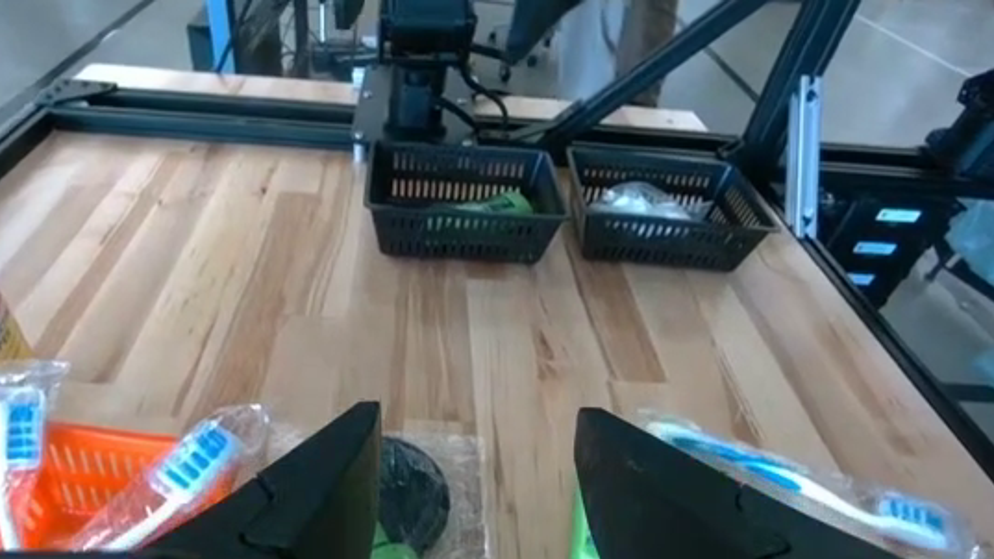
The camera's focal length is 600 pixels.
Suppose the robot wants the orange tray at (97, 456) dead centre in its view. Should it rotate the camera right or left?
left
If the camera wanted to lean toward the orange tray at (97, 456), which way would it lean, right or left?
left
